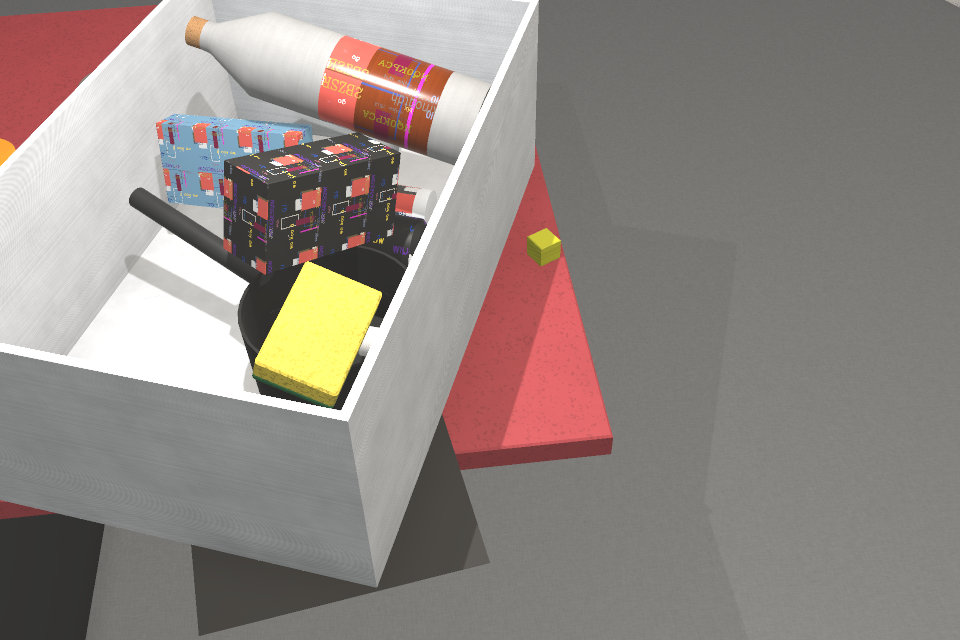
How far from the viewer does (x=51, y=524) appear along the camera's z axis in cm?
159.0

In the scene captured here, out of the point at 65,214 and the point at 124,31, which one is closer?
the point at 65,214

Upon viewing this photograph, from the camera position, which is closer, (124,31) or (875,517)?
(124,31)

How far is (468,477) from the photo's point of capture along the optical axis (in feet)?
6.274

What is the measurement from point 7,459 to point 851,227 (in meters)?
2.036

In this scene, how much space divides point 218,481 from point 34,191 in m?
0.355

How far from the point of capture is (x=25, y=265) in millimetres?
943

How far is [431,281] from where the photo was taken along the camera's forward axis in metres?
0.846

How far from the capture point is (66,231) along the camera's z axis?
99.6cm

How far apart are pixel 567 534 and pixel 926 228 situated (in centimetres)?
122.4

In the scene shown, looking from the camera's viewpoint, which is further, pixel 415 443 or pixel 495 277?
pixel 495 277

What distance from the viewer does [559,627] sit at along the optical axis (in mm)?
1694

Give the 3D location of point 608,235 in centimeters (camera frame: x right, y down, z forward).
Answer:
(30.4, -20.0, 239.5)

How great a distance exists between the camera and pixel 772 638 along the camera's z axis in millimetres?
1674

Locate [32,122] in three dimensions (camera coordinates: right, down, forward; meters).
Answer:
(-0.590, -0.260, 1.333)

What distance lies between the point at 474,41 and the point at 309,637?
1045 mm

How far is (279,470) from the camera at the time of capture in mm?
754
